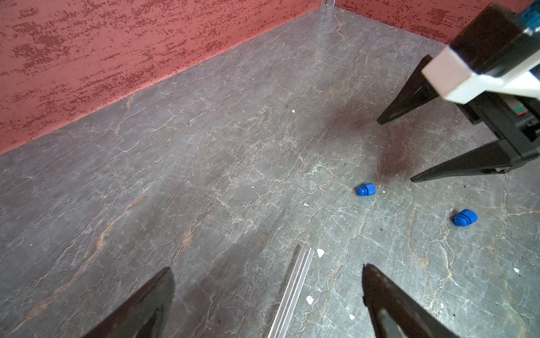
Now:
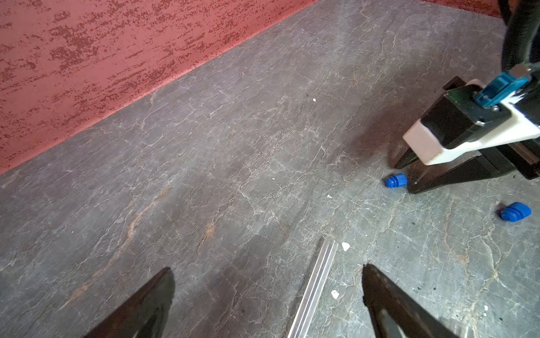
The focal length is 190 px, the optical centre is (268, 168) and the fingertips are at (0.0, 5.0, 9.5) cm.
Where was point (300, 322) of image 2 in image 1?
[277, 329]
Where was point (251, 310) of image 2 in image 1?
[227, 321]
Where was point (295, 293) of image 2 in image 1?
[272, 300]
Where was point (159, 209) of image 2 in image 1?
[132, 218]
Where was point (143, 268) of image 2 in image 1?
[113, 281]
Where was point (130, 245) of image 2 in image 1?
[98, 257]
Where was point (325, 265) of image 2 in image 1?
[302, 271]
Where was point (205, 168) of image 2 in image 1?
[183, 176]
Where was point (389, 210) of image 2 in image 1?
[360, 217]
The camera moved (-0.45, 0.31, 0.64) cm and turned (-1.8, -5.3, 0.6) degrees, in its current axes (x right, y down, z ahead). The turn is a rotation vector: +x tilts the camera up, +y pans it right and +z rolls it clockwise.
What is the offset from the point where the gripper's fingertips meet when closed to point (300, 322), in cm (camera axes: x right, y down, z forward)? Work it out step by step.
Same point in image 1: (277, 329)
Lens distortion: small
With the camera's turn undone = (277, 329) rotated by (1.8, 5.3, -0.6) degrees = (296, 320)
Disparity in x = 296 - 300 = -4 px, too small to triangulate
Estimated depth ≈ 19.0 cm
Right of the camera ≈ 3.2 cm
Down from the camera ≈ 14.4 cm
Offset = (right, down, depth) - fingertips = (3.2, 14.4, 19.0) - (0.0, 5.0, 9.5) = (3.2, 9.4, 9.5) cm
Is that point where the fingertips would close? no
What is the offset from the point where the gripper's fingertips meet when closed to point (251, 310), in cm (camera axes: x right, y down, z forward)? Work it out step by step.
Same point in image 1: (227, 321)
Lens distortion: small
With the camera's turn undone = (227, 321) rotated by (1.8, 5.3, -0.6) degrees = (247, 310)
Disparity in x = 247 - 251 = -4 px, too small to triangulate
Estimated depth ≈ 19.9 cm
Right of the camera ≈ -1.9 cm
Down from the camera ≈ 14.0 cm
Offset = (right, down, depth) - fingertips = (-1.9, 14.0, 19.9) - (0.0, 5.0, 9.5) = (-1.9, 9.0, 10.4) cm
Is that point where the fingertips would close? no
